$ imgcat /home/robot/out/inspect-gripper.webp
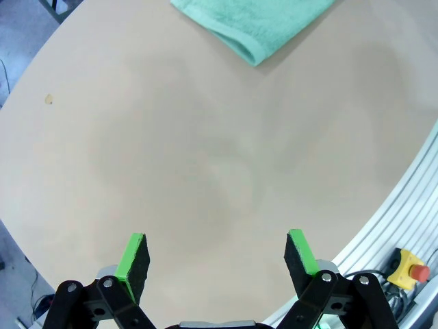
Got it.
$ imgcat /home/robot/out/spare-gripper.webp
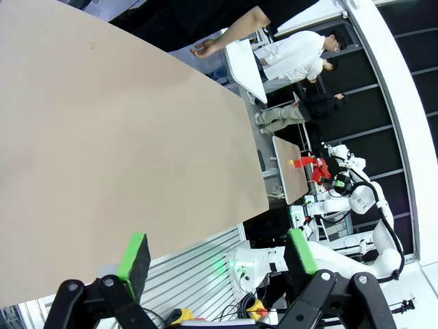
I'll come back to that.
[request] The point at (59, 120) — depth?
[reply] About 38 centimetres.
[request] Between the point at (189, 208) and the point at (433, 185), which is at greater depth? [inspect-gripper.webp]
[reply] The point at (433, 185).
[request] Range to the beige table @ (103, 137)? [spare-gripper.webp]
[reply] About 46 centimetres.
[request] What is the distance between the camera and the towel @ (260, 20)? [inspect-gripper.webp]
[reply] About 31 centimetres.
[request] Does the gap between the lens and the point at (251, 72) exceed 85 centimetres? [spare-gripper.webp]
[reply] Yes.
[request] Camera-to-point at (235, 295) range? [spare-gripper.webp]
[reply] About 100 centimetres.
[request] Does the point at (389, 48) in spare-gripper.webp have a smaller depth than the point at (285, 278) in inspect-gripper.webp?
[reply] No.
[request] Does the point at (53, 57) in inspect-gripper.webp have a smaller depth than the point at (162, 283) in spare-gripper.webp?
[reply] Yes.
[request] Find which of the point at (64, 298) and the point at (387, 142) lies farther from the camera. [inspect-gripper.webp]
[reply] The point at (387, 142).
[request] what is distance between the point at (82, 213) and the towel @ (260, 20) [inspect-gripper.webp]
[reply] About 39 centimetres.
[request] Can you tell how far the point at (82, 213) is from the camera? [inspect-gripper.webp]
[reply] About 33 centimetres.
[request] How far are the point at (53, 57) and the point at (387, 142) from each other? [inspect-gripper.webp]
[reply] About 56 centimetres.
